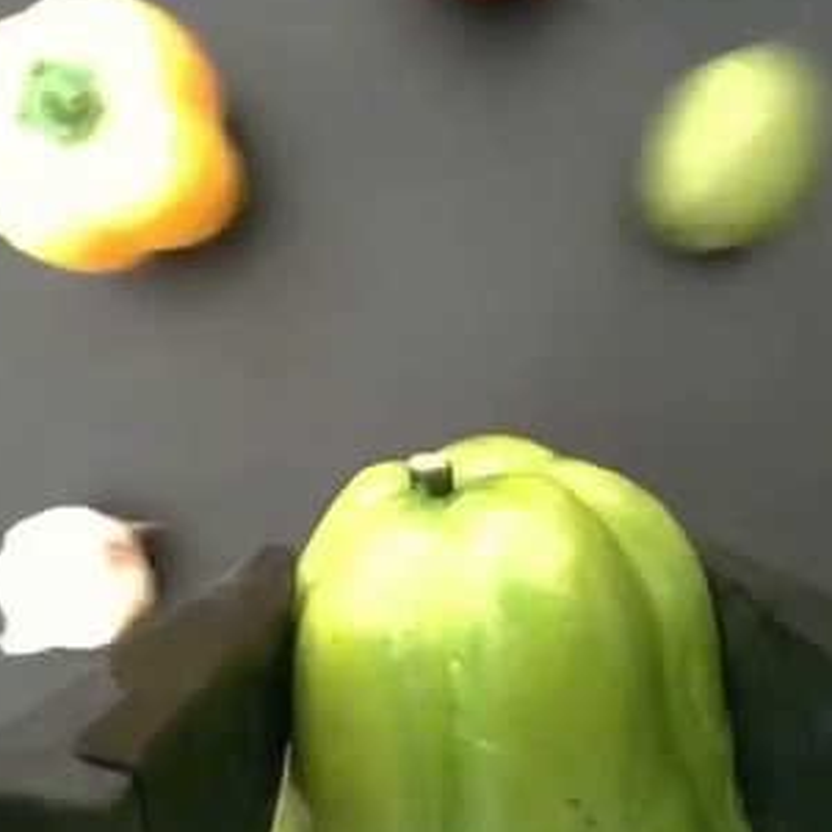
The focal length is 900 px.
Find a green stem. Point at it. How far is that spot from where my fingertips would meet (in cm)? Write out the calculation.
Where the fingertips would meet: pixel (488, 600), depth ≈ 11.0 cm
Green stem: pixel (62, 106), depth ≈ 24.8 cm
Ahead = object depth - fingertip depth = 24.8 - 11.0 = 13.8 cm
Right of the fingertips ≈ -10.6 cm
Down from the fingertips ≈ -11.3 cm
Distance = sqrt(ahead^2 + right^2 + down^2) = sqrt(13.8^2 + (-10.6)^2 + (-11.3)^2) = 20.7 cm
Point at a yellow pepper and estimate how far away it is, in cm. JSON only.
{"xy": [95, 156], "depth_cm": 25.0}
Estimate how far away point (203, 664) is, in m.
0.07
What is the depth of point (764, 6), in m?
0.29
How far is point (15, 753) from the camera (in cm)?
6.0
